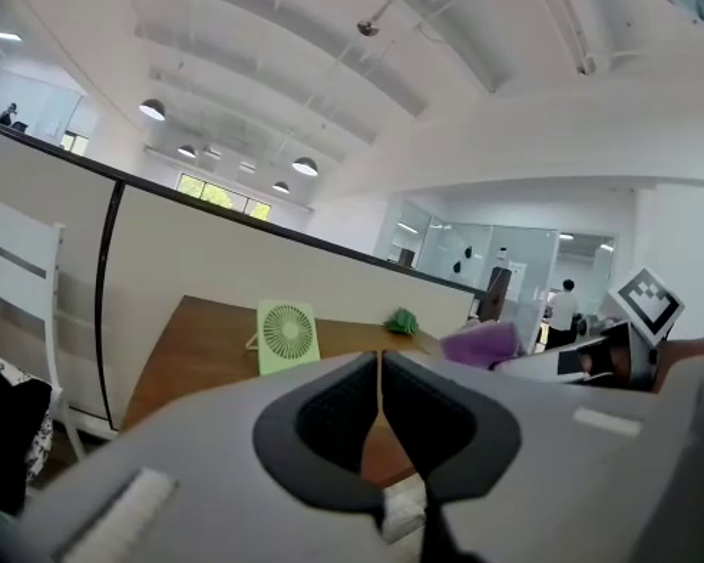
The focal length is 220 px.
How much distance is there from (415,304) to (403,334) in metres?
0.205

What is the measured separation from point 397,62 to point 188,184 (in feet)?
18.974

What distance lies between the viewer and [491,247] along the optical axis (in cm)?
363.0

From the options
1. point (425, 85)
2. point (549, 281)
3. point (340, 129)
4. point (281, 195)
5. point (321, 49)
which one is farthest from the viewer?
point (281, 195)

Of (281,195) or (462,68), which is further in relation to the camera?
(281,195)

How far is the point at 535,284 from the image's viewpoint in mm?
2865

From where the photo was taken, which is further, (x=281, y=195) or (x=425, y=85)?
(x=281, y=195)

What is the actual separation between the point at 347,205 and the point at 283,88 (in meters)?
2.887

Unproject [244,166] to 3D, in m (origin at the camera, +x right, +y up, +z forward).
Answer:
(-3.089, 3.070, 5.271)

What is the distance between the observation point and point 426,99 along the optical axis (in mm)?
2716

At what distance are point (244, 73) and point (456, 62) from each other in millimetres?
3754

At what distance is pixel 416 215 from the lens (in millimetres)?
4326

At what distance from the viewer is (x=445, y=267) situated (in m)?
4.459

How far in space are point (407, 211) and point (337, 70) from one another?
296.2 centimetres

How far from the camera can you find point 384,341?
31.16 inches

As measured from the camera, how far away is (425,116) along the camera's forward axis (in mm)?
2949

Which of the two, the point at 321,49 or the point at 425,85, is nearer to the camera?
the point at 321,49

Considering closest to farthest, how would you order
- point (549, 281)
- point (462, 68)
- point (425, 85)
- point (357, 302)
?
point (357, 302) → point (462, 68) → point (425, 85) → point (549, 281)

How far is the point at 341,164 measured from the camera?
210.28 inches

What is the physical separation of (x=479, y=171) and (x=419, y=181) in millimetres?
1014

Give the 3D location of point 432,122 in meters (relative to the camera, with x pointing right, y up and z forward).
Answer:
(1.270, 2.596, 2.781)

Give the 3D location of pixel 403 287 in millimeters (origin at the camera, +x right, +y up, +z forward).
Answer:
(241, -30, 1001)

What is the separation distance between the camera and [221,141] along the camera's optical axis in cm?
474.5
